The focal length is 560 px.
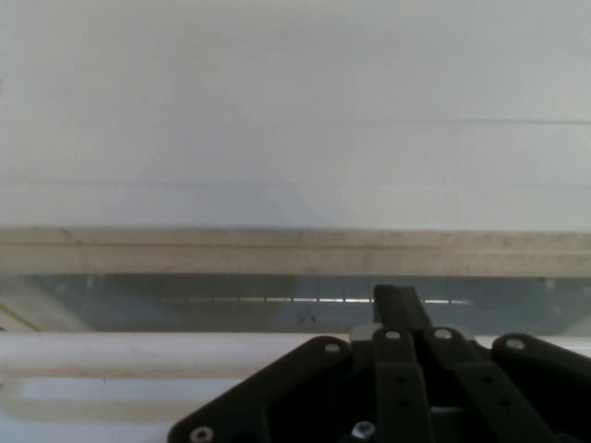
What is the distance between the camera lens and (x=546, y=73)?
0.883 feet

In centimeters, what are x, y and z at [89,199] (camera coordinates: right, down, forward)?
(-8.7, -0.9, 23.6)

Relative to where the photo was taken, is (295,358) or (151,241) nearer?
(295,358)

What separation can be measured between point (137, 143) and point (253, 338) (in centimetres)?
10.0

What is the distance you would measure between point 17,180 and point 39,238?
0.027m

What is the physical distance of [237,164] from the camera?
0.245 meters

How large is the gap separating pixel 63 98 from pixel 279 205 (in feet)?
0.371

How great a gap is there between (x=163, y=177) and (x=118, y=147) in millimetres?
26

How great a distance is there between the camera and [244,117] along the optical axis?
256 millimetres

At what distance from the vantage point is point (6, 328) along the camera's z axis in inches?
13.29

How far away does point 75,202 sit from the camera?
0.235 meters

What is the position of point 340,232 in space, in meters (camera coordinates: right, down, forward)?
(0.019, 0.005, 0.235)

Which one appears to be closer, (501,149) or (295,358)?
(295,358)

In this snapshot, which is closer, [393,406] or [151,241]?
[393,406]

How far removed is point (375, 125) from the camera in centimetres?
25.5

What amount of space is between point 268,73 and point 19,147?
0.116 meters

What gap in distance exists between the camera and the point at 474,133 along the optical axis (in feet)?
0.831

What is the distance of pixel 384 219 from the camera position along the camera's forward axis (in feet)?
0.770

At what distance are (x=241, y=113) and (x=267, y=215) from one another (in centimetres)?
5.4

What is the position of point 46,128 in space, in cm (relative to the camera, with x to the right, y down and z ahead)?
(-11.1, -4.1, 25.0)

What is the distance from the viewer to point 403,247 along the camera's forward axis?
0.802 feet
